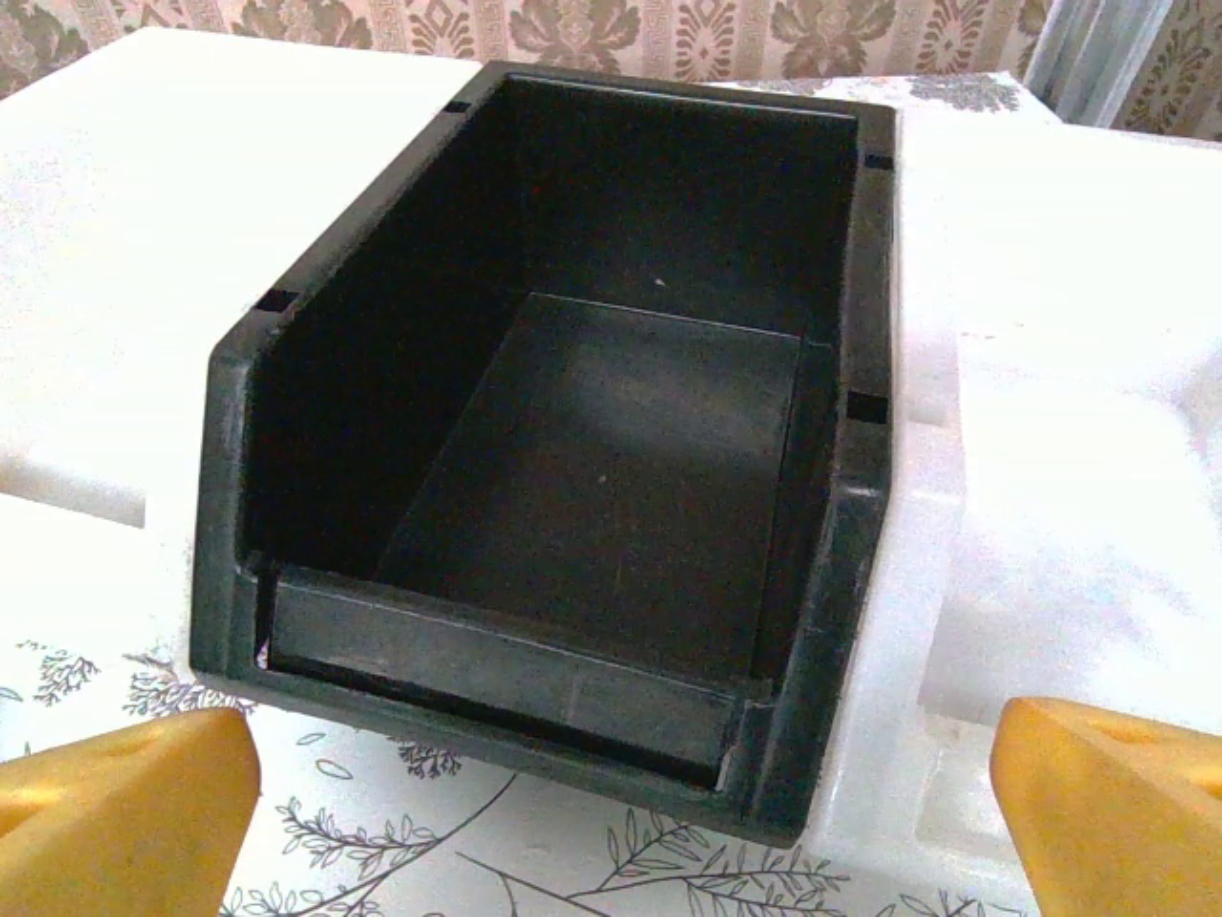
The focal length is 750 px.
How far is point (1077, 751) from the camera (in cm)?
7.8
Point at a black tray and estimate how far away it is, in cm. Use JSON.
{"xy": [548, 430], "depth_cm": 22.6}
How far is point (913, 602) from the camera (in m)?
0.117
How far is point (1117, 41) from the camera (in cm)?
39.7
